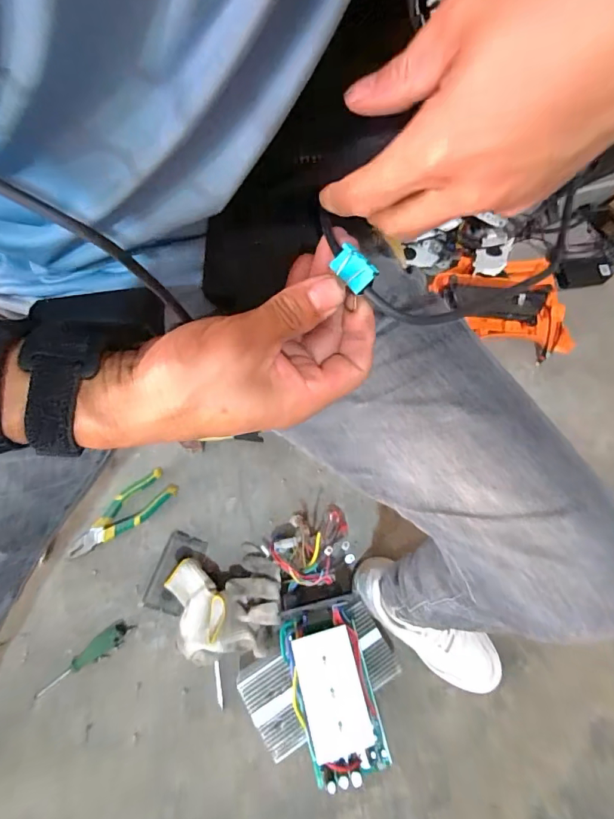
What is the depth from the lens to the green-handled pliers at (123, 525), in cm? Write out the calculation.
Edge pixels: (68, 554), (162, 476)
True span parallel to the image plane: about 20.8 cm
Span in pixels = sqrt((162 - 68)^2 + (554 - 476)^2) = 122 px
Focal length: about 450 px
Depth = focal length * true span / span in pixels = 450 * 20.8 / 122 = 76.7 cm
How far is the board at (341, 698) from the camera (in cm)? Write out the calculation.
Edge pixels: (309, 609), (357, 789)
True span parallel to the image plane: about 25.9 cm
Span in pixels = sqrt((357 - 309)^2 + (789 - 609)^2) = 186 px
Depth = focal length * true span / span in pixels = 450 * 25.9 / 186 = 62.7 cm
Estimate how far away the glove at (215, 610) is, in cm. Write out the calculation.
Edge pixels: (164, 587), (280, 587)
True span parallel to the image plane: about 18.2 cm
Span in pixels = 280 - 164 = 116 px
Depth = focal length * true span / span in pixels = 450 * 18.2 / 116 = 70.6 cm
